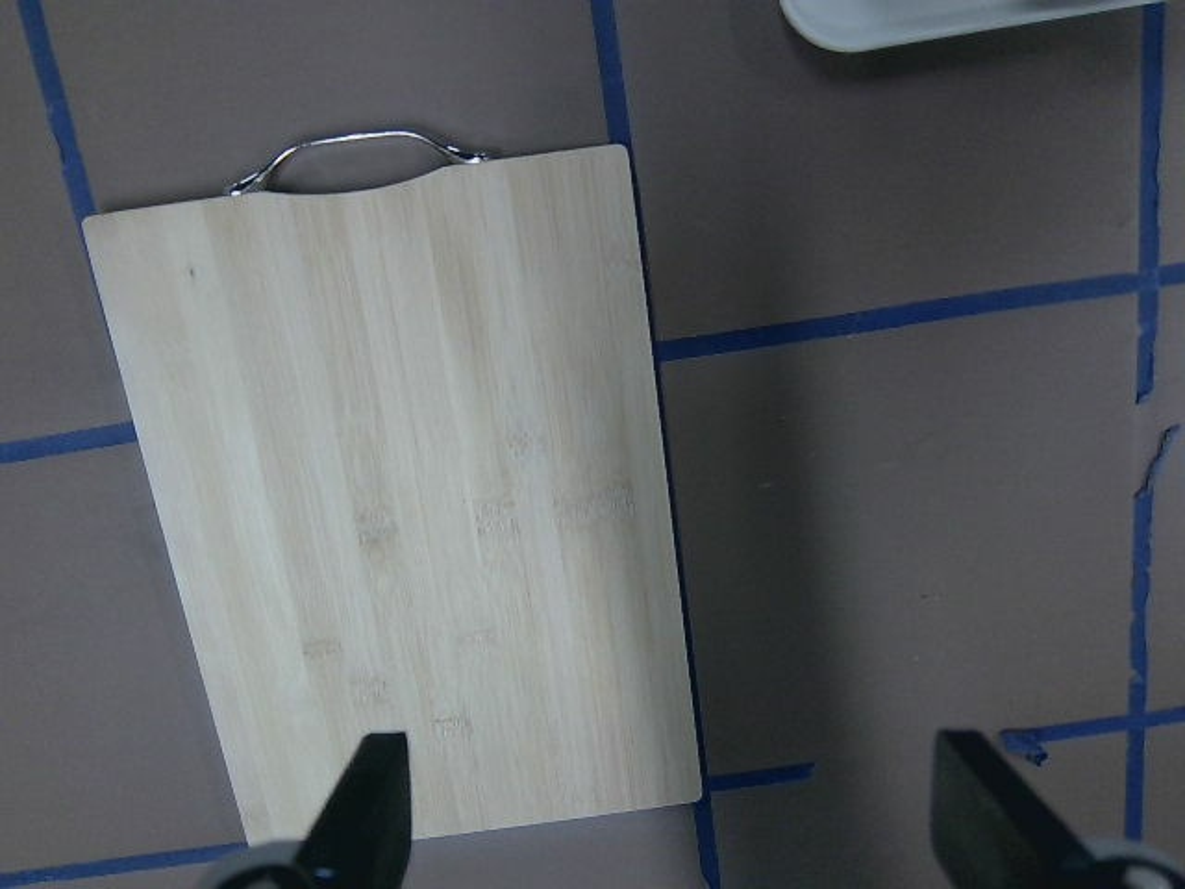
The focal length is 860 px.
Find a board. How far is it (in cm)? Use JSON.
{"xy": [393, 399], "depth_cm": 39.6}
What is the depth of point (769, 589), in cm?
43.6
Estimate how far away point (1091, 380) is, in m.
0.410
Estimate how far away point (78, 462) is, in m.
0.408
